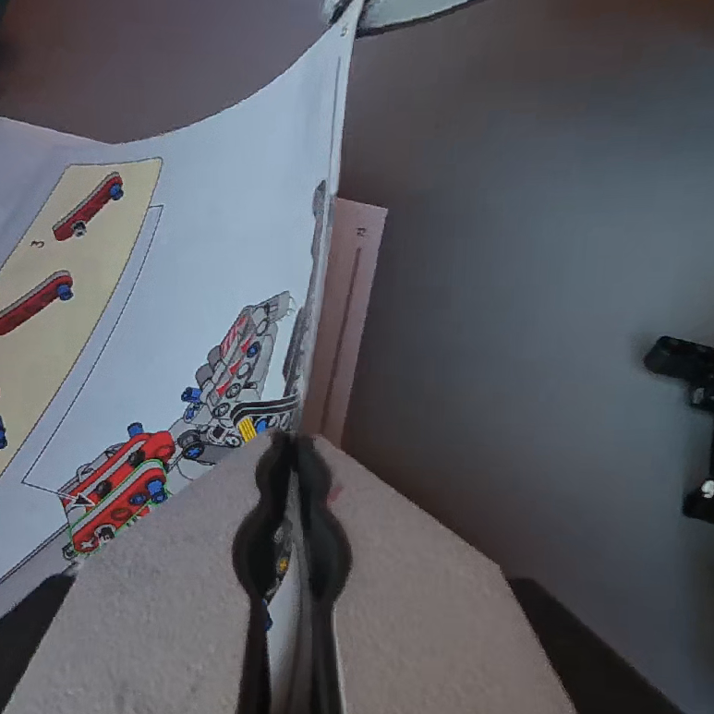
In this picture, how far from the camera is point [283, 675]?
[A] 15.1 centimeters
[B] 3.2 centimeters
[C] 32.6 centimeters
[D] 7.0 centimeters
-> [A]
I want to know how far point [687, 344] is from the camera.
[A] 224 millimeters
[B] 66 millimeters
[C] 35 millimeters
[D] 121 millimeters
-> [A]
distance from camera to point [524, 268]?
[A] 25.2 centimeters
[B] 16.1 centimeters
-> [A]
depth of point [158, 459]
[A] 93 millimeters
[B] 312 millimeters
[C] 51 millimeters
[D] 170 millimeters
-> [D]
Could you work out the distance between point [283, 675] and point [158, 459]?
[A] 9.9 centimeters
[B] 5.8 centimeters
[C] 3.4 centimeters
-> [B]
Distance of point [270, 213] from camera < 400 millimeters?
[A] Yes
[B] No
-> [A]
